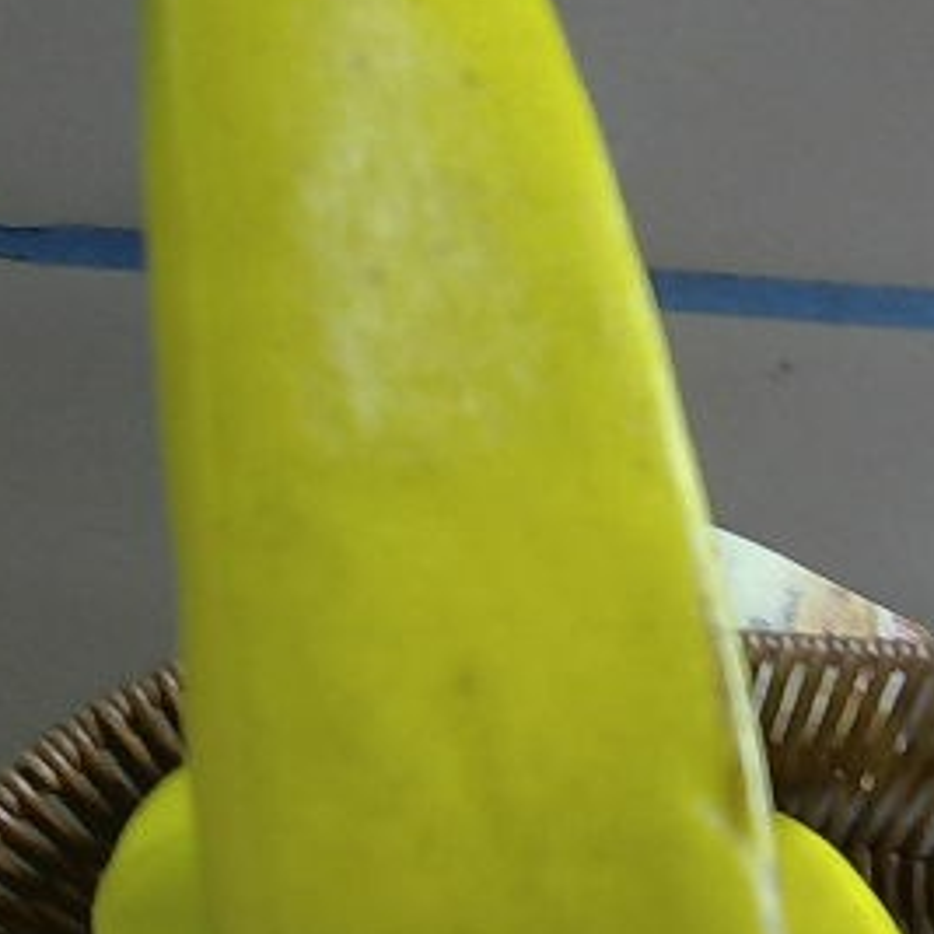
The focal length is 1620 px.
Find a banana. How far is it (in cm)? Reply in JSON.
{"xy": [491, 844], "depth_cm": 12.3}
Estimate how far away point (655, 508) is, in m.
0.131
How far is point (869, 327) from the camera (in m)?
0.370
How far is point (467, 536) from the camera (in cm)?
12.8
